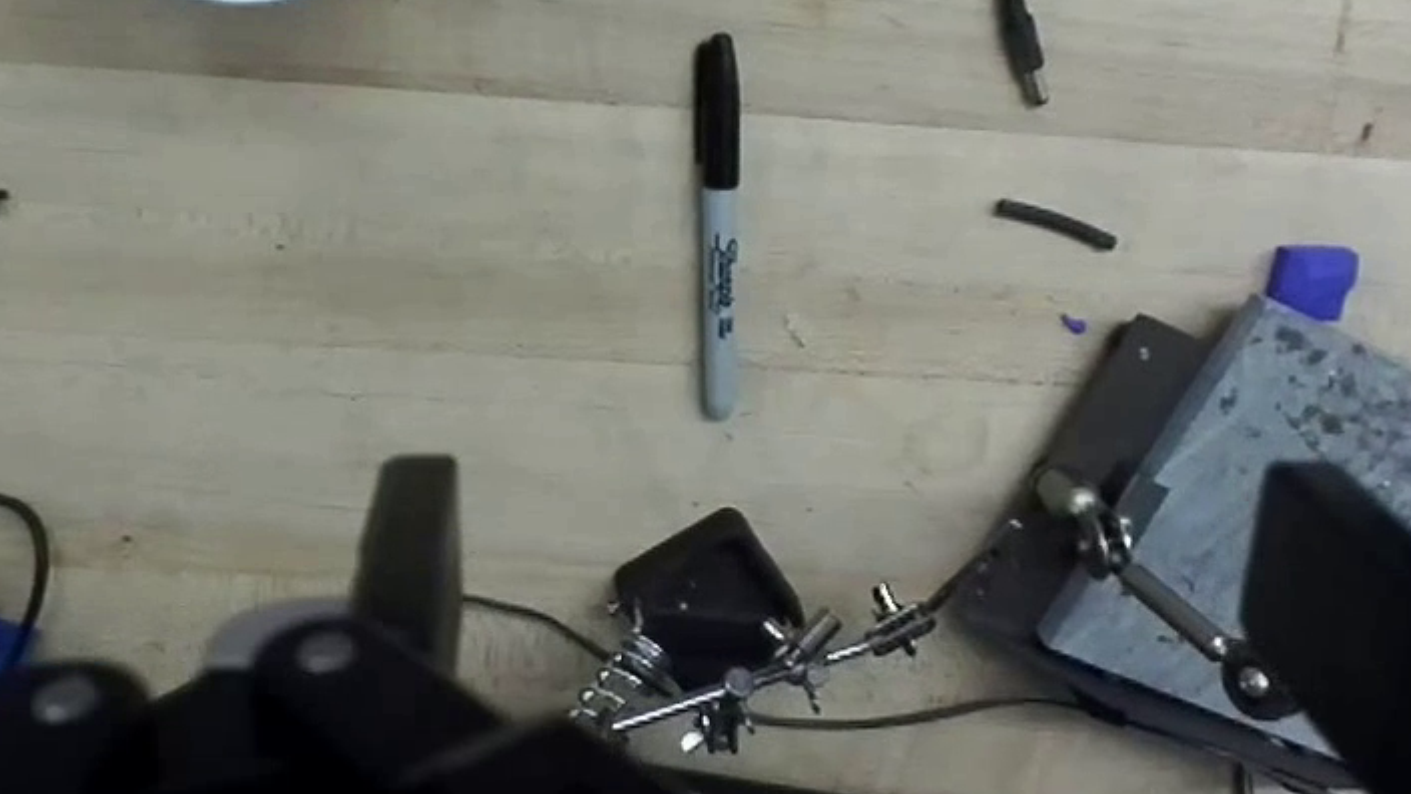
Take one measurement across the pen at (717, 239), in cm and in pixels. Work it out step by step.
Physical size ≈ 13.5 cm
Edge pixels: (717, 35), (717, 420)
Size in pixels = 420 − 35 = 385 px
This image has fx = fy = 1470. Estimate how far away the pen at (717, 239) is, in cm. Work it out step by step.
Depth = focal length × physical size ÷ size in pixels = 1470 × 13.5 ÷ 385 = 51.5 cm
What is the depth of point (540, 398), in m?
0.53
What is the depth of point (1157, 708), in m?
0.57
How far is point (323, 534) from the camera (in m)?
0.54
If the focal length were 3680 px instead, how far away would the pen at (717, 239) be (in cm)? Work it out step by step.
Depth = focal length × physical size ÷ size in pixels = 3680 × 13.5 ÷ 385 = 129.0 cm
